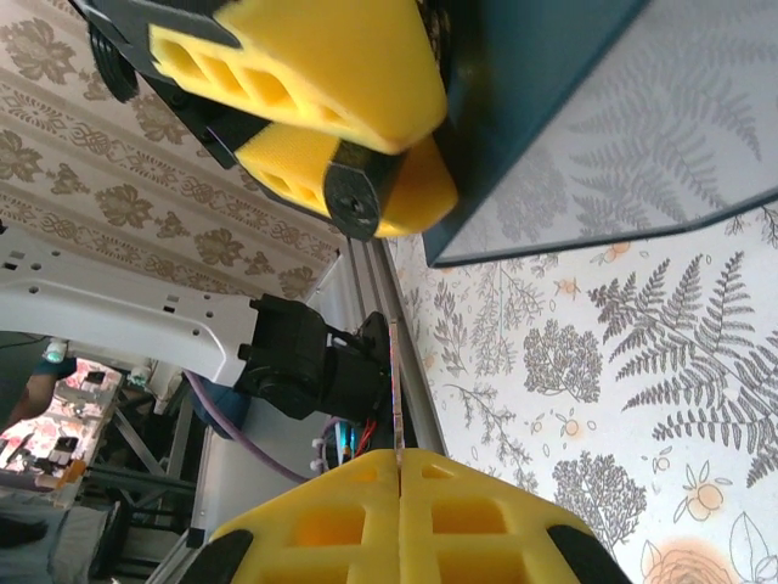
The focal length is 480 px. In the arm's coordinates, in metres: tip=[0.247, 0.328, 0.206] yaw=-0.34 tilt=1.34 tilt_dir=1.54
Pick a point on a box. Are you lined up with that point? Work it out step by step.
Box: at (535, 110)
Where the gripper would land if lowered vertically: right of the picture
Offset right in the picture ≈ 0.058 m (measured parallel to the ground, though from here the point appears left of the landing spot)
Offset up in the picture ≈ 0.036 m
Picture right, in the arm's axes = (cos(yaw), sin(yaw)) = (cos(-0.34), sin(-0.34)) = (0.943, -0.333)
Picture up, in the arm's axes = (-sin(yaw), cos(yaw)) = (0.333, 0.943)
Move = offset right × picture right + offset up × picture up = 0.058 × (0.943, -0.333) + 0.036 × (0.333, 0.943) = (0.067, 0.015) m
Target = tip + move = (0.247, 0.328) + (0.067, 0.015) = (0.314, 0.343) m
Length of the move = √(0.067² + 0.015²) = 0.069 m
Lined up (within 0.02 m)? 0.069 ≥ 0.02, so no
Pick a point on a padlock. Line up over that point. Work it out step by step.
Padlock: at (355, 196)
Where the gripper would land if lowered vertically: right of the picture
Offset right in the picture ≈ 0.021 m (measured parallel to the ground, though from here the point appears left of the landing spot)
Offset up in the picture ≈ 0.046 m
Picture right, in the arm's axes = (cos(yaw), sin(yaw)) = (cos(-0.34), sin(-0.34)) = (0.943, -0.333)
Picture up, in the arm's axes = (-sin(yaw), cos(yaw)) = (0.333, 0.943)
Move = offset right × picture right + offset up × picture up = 0.021 × (0.943, -0.333) + 0.046 × (0.333, 0.943) = (0.035, 0.036) m
Target = tip + move = (0.247, 0.328) + (0.035, 0.036) = (0.282, 0.364) m
Length of the move = √(0.035² + 0.036²) = 0.050 m
Already lined up (within 0.02 m)? 0.050 ≥ 0.02, so no
